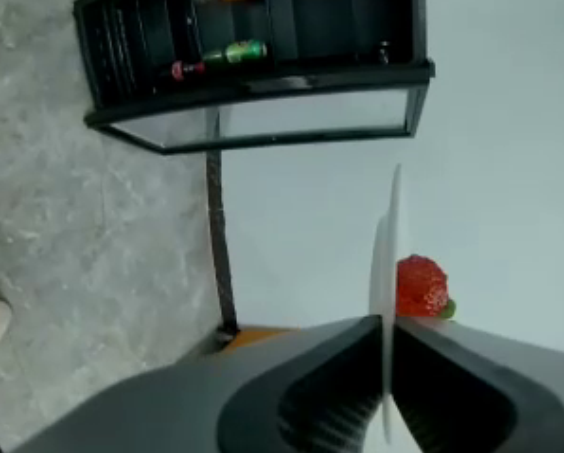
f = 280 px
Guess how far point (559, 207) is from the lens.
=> It's roughly 84 cm from the lens.
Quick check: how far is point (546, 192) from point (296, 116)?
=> Just about 110 cm.
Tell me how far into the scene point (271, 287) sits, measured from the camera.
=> That's 144 cm.
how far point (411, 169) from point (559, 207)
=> They're about 70 cm apart.
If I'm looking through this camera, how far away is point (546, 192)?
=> 86 cm.
